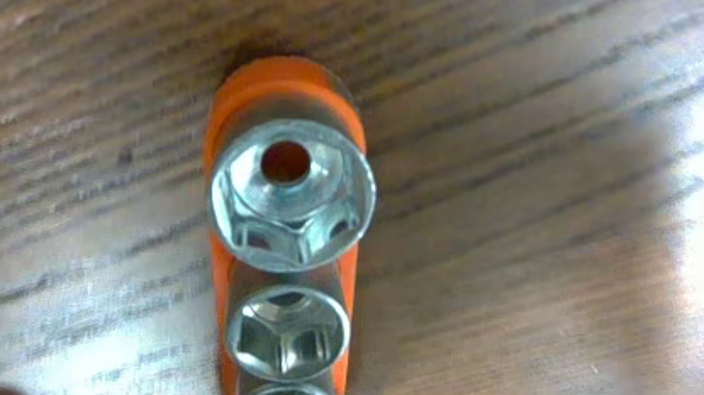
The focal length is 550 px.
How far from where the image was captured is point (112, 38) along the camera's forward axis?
0.206ft

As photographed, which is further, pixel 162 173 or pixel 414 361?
pixel 414 361

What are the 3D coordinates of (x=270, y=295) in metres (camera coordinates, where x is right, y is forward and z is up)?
(-0.010, 0.067, -0.012)

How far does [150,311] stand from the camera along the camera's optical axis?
81mm

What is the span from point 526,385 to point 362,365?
0.030 m

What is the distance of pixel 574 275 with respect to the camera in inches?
3.45

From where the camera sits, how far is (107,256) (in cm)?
7.6

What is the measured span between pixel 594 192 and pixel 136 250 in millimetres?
65

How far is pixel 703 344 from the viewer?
98 mm

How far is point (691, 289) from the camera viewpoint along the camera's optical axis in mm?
92

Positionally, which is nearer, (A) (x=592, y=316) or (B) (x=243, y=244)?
(B) (x=243, y=244)

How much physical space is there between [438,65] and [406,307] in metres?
0.038

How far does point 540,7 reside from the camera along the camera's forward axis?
0.223 ft

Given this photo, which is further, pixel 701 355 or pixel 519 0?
pixel 701 355

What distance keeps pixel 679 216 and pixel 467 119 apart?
0.036 meters

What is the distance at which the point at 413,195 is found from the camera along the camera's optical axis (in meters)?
0.077

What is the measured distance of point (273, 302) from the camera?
0.069 metres

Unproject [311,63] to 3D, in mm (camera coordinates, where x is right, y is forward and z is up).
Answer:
(-5, 66, 16)

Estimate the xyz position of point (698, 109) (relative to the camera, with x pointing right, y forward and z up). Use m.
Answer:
(0.044, 0.076, 0.011)

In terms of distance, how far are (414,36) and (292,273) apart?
0.032m

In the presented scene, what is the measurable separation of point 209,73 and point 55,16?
0.018m
